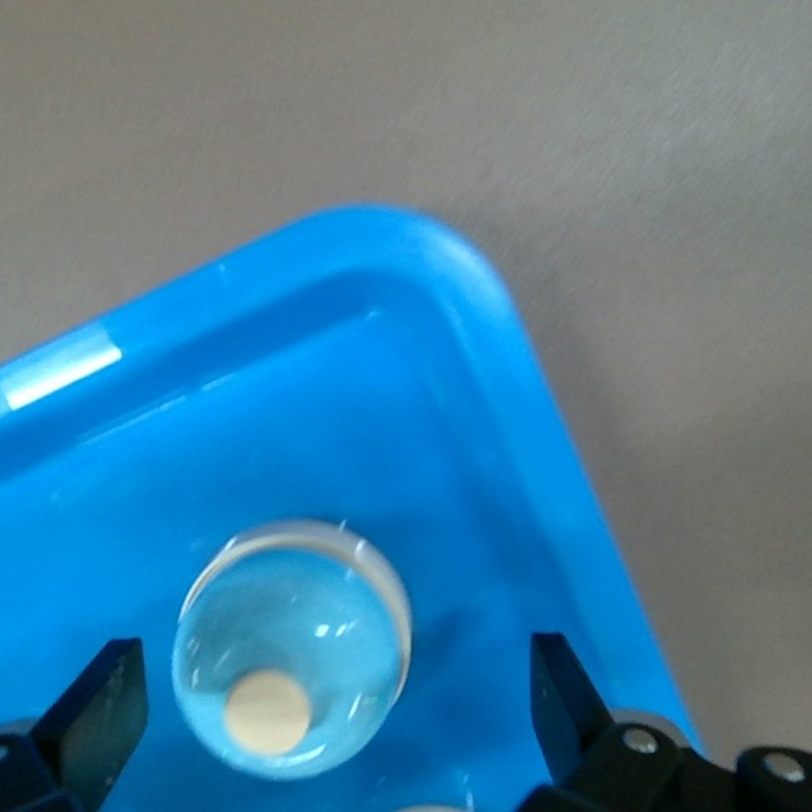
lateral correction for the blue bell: left
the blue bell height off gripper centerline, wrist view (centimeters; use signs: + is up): -0.2
